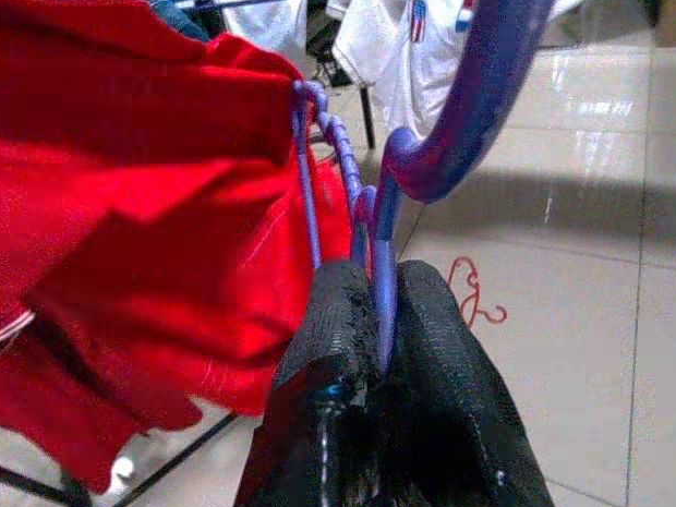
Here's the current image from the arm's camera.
Depth reading at the spot at pixel <520, 227>?
Options: 1072 mm | 1560 mm | 737 mm | 506 mm
1072 mm
Is the spot at pixel <484, 275> farther from the camera than the spot at pixel <427, 33>, or is it the other way around?
Options: the spot at pixel <427, 33> | the spot at pixel <484, 275>
the spot at pixel <484, 275>
Range to the spot at pixel <252, 24>?
Options: 1310 mm | 657 mm
657 mm
Find the real distance, not the image one, between the spot at pixel <385, 459> and the spot at pixel <427, 33>.
Options: 1090 mm | 592 mm
592 mm
How far back from the lens is the spot at pixel <601, 437>?
Options: 5536 mm | 751 mm | 2844 mm | 1461 mm
751 mm
The spot at pixel <385, 459> — depth?
Options: 17 mm | 9 mm | 32 mm | 62 mm
62 mm
distance from the spot at pixel <252, 24> to the spot at pixel <601, 437>?
Options: 544 mm | 884 mm
884 mm
How far into the scene is the spot at pixel <127, 466>, counting from the camera?
Options: 293 mm | 1612 mm | 913 mm | 517 mm
913 mm
